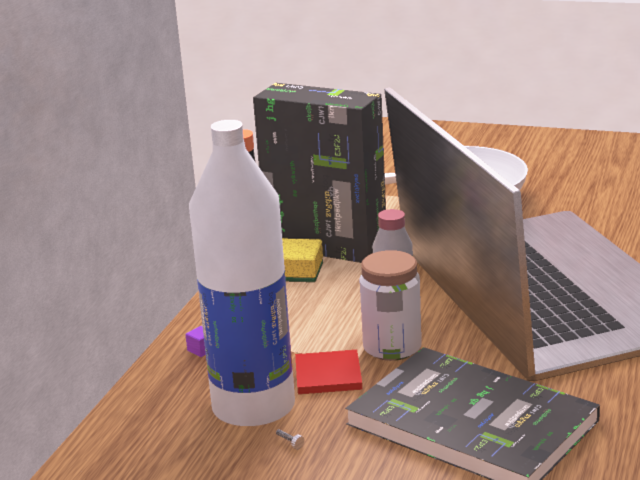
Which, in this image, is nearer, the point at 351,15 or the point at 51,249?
the point at 51,249

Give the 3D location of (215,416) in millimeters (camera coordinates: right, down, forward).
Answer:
(-109, 183, 1302)

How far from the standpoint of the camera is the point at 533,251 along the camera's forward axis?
5.158 ft

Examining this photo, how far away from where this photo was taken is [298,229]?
162.3cm

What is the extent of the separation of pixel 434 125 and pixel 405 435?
0.364m

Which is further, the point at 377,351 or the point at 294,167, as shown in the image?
the point at 294,167

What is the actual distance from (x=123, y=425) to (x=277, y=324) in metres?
0.200

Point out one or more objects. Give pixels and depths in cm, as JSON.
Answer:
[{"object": "book", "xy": [474, 417], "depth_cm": 123.7}, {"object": "jar", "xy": [390, 305], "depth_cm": 134.3}]

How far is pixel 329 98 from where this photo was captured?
5.075ft

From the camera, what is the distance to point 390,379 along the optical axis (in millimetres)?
1309

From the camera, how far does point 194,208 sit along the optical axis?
1.201 m

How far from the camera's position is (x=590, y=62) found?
502.2cm

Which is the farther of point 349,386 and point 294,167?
point 294,167

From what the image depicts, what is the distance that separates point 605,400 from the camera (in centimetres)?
128.6

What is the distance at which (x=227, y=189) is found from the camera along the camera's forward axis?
46.57 inches

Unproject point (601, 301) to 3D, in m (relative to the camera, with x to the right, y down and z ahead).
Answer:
(0.325, 0.071, 1.448)

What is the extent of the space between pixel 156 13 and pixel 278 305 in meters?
0.966

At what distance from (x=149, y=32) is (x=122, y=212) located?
300 millimetres
